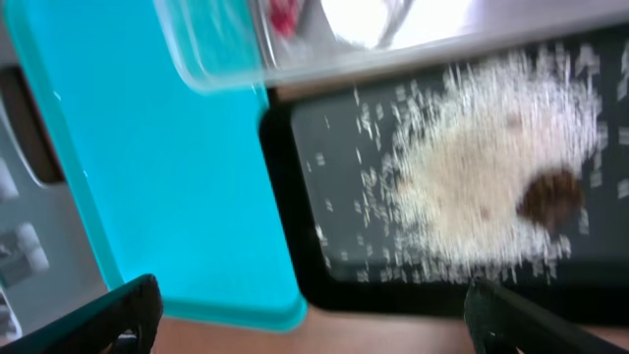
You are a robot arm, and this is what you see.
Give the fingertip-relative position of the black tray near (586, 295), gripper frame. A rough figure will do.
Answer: Right by 20 cm, then down by 10 cm, then forward by 10 cm
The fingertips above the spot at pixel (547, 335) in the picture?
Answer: Yes
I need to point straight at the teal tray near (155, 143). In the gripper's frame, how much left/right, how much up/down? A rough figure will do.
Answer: Left by 17 cm, then down by 4 cm
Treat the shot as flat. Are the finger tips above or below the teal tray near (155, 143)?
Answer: Below
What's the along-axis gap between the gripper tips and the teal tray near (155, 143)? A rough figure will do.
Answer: 25 cm
